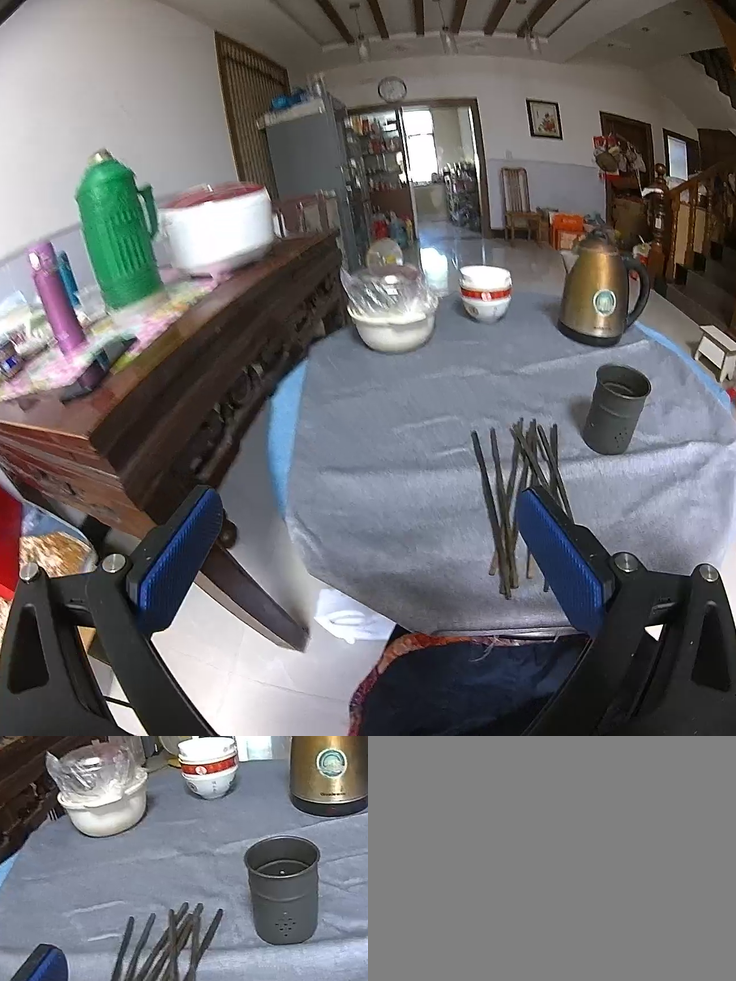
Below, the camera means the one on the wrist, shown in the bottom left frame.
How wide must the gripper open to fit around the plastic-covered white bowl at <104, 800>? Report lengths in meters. 0.178 m
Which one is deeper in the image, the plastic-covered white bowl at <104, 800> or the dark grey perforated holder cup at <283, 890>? The plastic-covered white bowl
